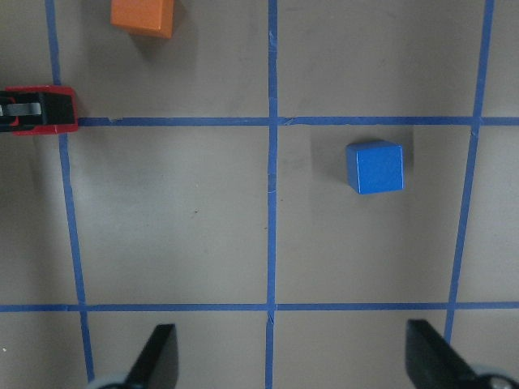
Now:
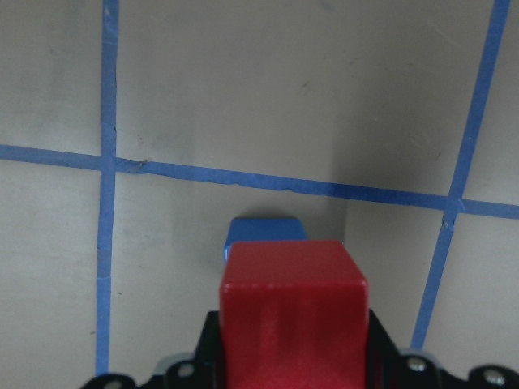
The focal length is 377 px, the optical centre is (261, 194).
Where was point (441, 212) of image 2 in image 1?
[469, 126]
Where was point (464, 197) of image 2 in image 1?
[482, 115]
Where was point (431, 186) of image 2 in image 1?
[461, 111]
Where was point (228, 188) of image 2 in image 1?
[343, 127]
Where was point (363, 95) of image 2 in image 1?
[417, 62]
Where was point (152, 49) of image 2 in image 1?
[296, 52]
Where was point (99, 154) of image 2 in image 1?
[268, 116]
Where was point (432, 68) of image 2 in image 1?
[454, 42]
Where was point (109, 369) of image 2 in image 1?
[276, 251]
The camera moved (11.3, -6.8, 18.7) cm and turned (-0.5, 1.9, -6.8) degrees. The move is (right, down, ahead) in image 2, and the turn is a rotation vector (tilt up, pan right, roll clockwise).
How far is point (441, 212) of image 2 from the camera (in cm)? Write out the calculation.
In image 1: (469, 126)
Lens distortion: small
Corrected for the turn = (469, 126) rotated by (0.5, -1.9, 6.8) degrees = (460, 148)
Parallax in y = 148 - 212 = -64 px
Pixels from centre = 148 - 194 = -46 px
Depth = (focal length · move down - pixels from centre · move ahead) / parallax = (377 · (-6.8) - (-46) · 18.7) / (-64) = (-2563.6 - (-860.2)) / (-64) = -1703.4 / (-64) = 26.6 cm
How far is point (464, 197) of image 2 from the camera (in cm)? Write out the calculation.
In image 1: (482, 115)
Lens distortion: small
Corrected for the turn = (482, 115) rotated by (0.5, -1.9, 6.8) degrees = (474, 139)
Parallax in y = 139 - 197 = -58 px
Pixels from centre = 139 - 194 = -55 px
Depth = (focal length · move down - pixels from centre · move ahead) / parallax = (377 · (-6.8) - (-55) · 18.7) / (-58) = (-2563.6 - (-1028.5)) / (-58) = -1535.1 / (-58) = 26.5 cm
